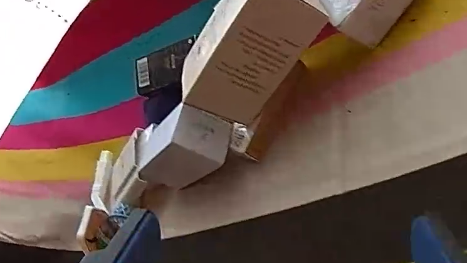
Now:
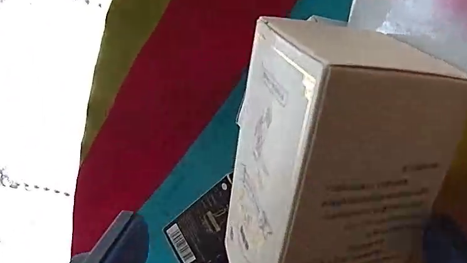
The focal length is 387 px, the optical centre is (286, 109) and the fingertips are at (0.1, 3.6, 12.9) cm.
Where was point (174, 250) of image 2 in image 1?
[136, 75]
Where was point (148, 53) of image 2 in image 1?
out of view
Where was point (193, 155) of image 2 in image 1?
[176, 19]
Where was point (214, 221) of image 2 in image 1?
[173, 61]
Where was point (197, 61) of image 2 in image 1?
out of view
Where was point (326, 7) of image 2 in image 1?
out of view
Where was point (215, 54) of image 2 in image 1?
out of view
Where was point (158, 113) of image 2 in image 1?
out of view
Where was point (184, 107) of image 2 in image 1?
out of view
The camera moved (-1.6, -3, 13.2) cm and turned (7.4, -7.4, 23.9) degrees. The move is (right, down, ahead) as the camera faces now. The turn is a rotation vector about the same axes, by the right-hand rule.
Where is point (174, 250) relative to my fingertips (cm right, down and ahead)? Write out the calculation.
In image 1: (136, 75)
Lens distortion: too large to triangulate
Depth ≈ 24.5 cm
Right of the camera ≈ -7.7 cm
Down from the camera ≈ 9.7 cm
From the fingertips = (right, down, depth) − fingertips = (-7.7, 9.7, 24.5) − (0.1, 3.6, 12.9) = (-7.8, 6.1, 11.6) cm
Between the fingers? no
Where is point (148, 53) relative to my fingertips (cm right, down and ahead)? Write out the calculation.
In image 1: out of view, so can't triangulate
Depth ≈ 24.4 cm
Right of the camera ≈ -9.2 cm
Down from the camera ≈ -3.7 cm
From the fingertips = (right, down, depth) − fingertips = (-9.2, -3.7, 24.4) − (0.1, 3.6, 12.9) = (-9.3, -7.3, 11.5) cm
Between the fingers? no
